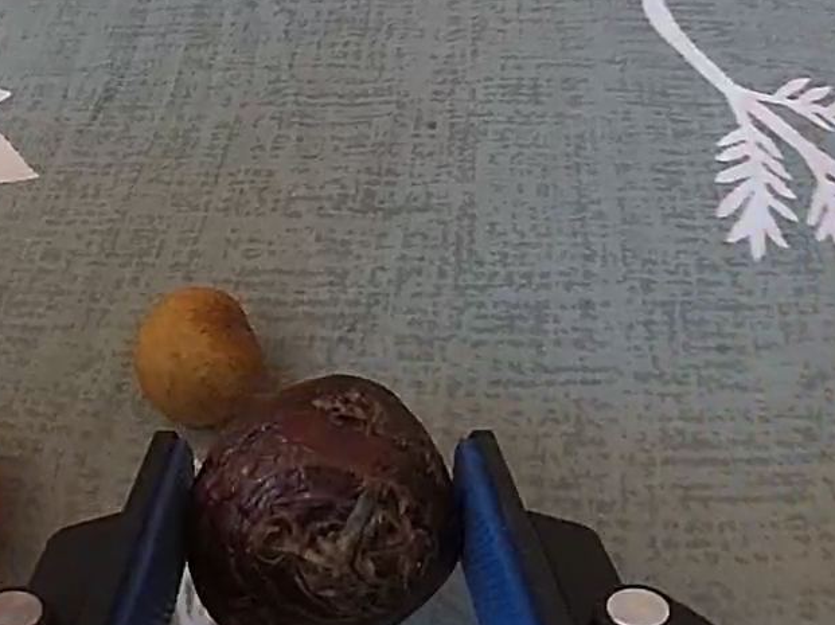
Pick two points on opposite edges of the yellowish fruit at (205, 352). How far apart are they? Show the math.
Actual size ≈ 2.4 cm
Endpoints: (139, 386), (251, 330)
Apparent size = √((251 − 139)² + (386 − 330)²) = 125 px
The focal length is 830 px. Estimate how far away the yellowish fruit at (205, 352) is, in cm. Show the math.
Depth = focal length × actual size ÷ apparent size = 830 × 2.4 ÷ 125 = 15.9 cm
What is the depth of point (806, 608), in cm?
12.0
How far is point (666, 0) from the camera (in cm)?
23.0
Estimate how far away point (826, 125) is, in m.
0.190
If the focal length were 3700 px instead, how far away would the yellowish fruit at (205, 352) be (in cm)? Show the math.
Depth = focal length × actual size ÷ apparent size = 3700 × 2.4 ÷ 125 = 71.0 cm
